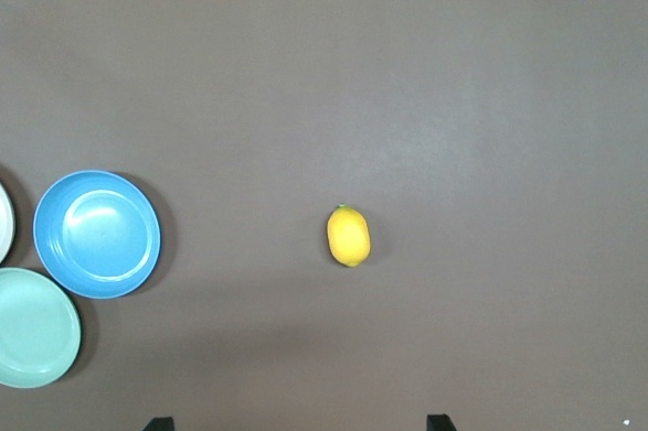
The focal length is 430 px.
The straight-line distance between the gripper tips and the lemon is 45 cm.
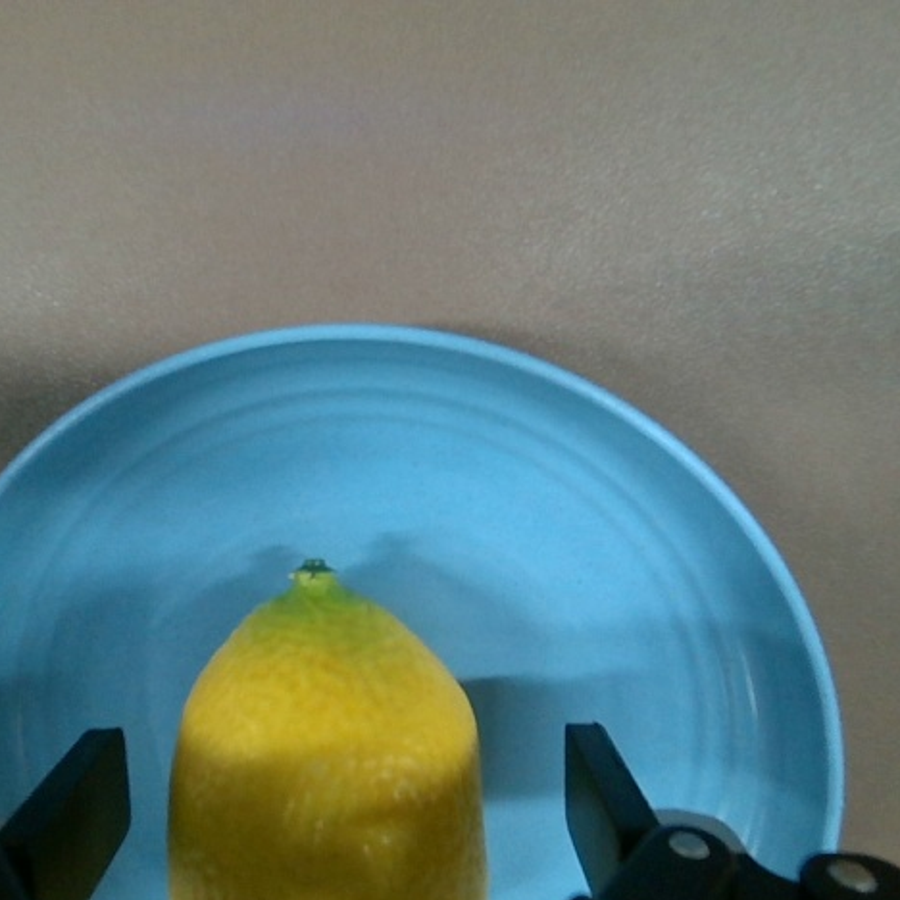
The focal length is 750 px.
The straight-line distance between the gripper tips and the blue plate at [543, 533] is 6 cm.
